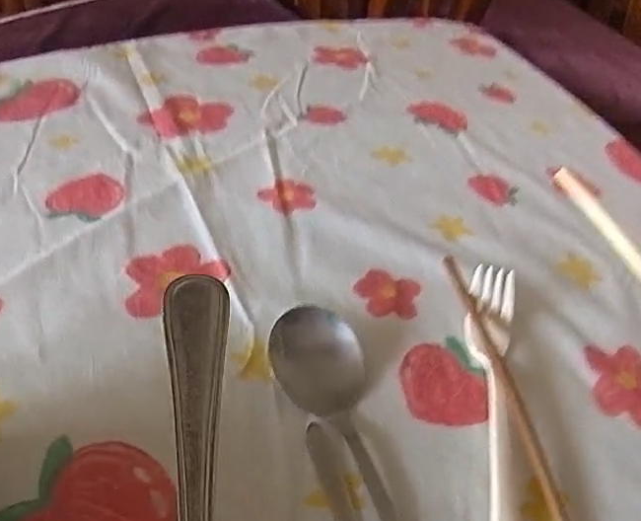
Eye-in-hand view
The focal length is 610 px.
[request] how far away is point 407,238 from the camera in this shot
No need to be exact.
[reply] ~35 cm
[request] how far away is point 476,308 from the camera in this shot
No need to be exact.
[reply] ~30 cm
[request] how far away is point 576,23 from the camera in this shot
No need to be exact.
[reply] ~114 cm
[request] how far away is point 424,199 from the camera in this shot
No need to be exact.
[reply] ~39 cm
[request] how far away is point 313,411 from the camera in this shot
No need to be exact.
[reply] ~25 cm
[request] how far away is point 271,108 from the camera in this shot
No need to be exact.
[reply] ~46 cm
